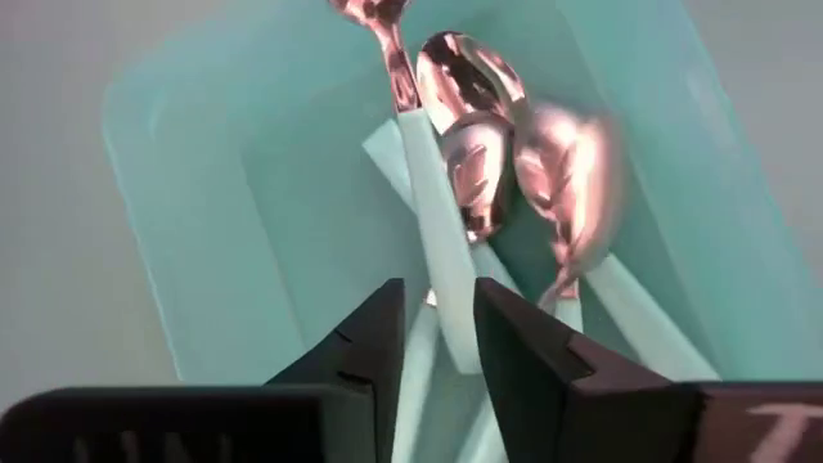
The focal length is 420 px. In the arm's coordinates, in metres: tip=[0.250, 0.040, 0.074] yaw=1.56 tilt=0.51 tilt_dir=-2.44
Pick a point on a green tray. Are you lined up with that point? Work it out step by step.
Green tray: pixel (193, 232)
Where the gripper would land: (495, 276)
Gap right in the picture ~ -0.159 m
Gap up in the picture ~ 0.020 m
Picture right, in the arm's axes = (cos(yaw), sin(yaw)) = (cos(1.56), sin(1.56)) = (0.011, 1.000)
Picture up, in the arm's axes = (-sin(yaw), cos(yaw)) = (-1.000, 0.011)
Move = gap right * picture right + gap up * picture up = -0.159 * (0.011, 1.000) + 0.020 * (-1.000, 0.011) = (-0.022, -0.159) m
New position = tip + move = (0.250, 0.040) + (-0.022, -0.159) = (0.228, -0.119) m
Length of the move = sqrt((-0.022)**2 + (-0.159)**2) = 0.161 m
Lined up (within 0.02 m)? 0.161 >= 0.02, so no
